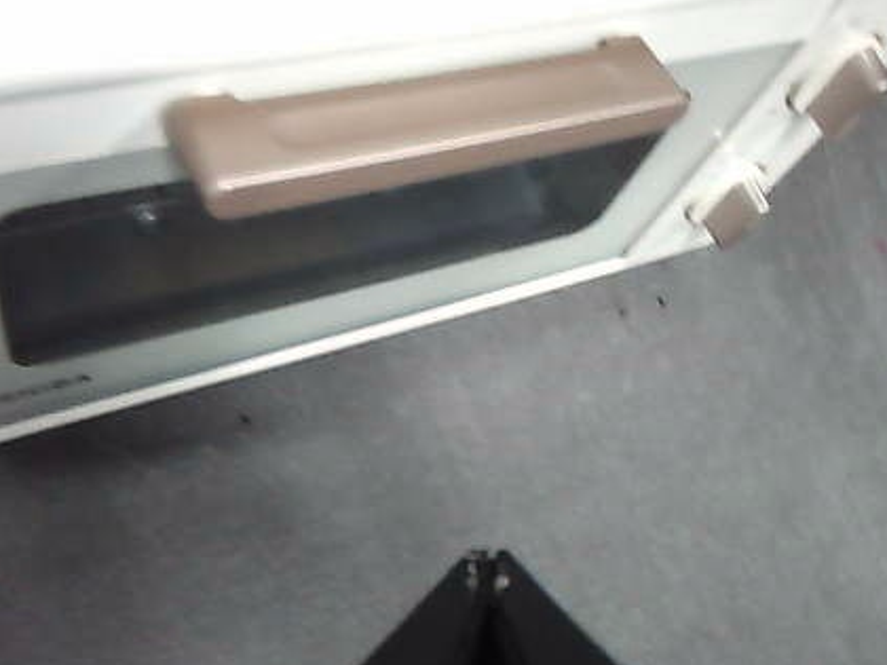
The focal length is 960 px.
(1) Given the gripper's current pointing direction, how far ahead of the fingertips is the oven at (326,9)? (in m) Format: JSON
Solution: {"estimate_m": 0.130}
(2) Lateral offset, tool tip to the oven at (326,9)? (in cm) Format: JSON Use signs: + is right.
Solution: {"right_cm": -3.7}
